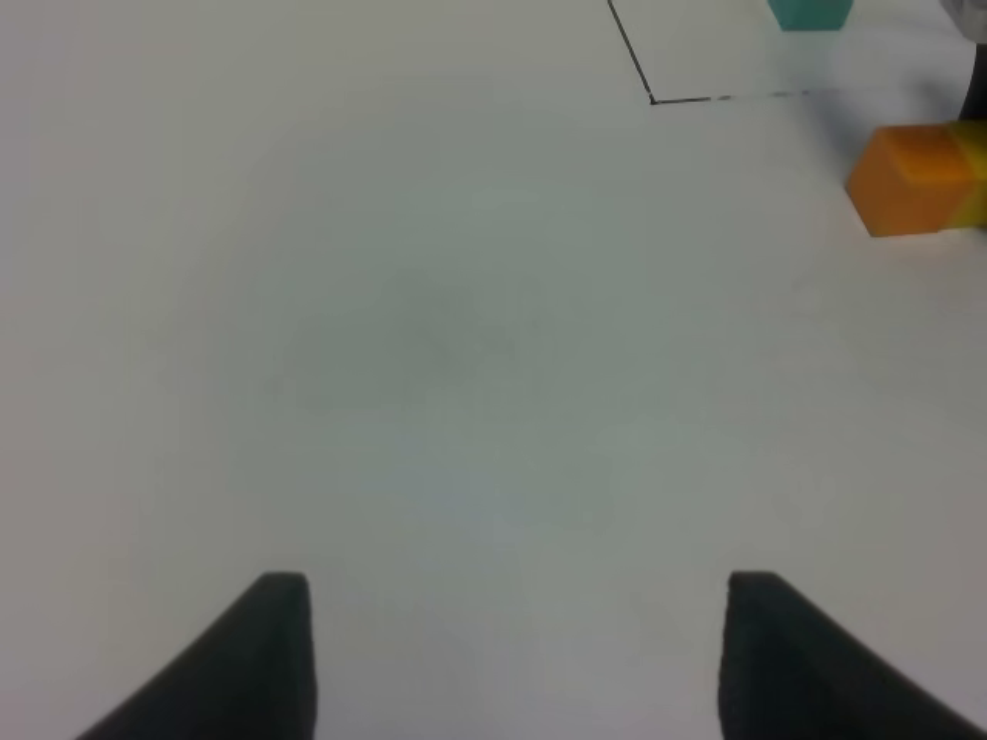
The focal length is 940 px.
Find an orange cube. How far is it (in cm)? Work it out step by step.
Position in the image: (913, 178)
Edges: (909, 127), (914, 233)
Span in pixels = √((914 − 909)² + (233 − 127)²) = 106 px
Actual span ≈ 5.2 cm
Distance = focal length × actual span ÷ span in pixels = 940 × 5.2 ÷ 106 = 46.1 cm
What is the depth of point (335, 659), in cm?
34.5
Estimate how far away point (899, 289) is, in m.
0.46
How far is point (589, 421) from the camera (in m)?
0.41
